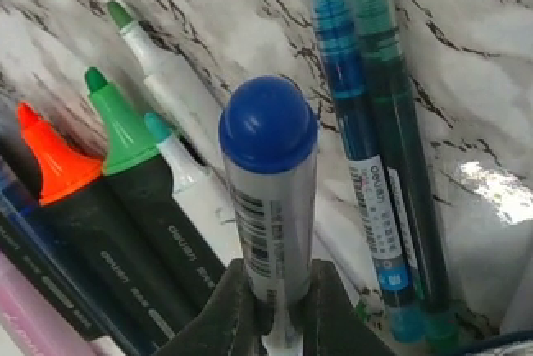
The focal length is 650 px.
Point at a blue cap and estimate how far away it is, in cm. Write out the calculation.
Position in the image: (268, 123)
Edge pixels: (268, 76), (268, 173)
Span in pixels = 173 - 76 = 97 px
Real span: about 1.2 cm
Depth = focal length * real span / span in pixels = 650 * 1.2 / 97 = 8.0 cm
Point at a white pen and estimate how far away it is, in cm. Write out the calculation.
Position in the image: (199, 192)
Edge pixels: (174, 199), (210, 172)
Span in pixels = sqrt((210 - 174)^2 + (199 - 172)^2) = 45 px
Real span: about 1.2 cm
Depth = focal length * real span / span in pixels = 650 * 1.2 / 45 = 17.3 cm
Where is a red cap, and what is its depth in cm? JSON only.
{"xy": [68, 169], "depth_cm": 18.3}
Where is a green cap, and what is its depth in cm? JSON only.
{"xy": [133, 145], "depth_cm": 17.0}
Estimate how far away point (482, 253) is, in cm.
17.3
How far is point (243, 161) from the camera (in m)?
0.084
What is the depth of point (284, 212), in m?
0.094
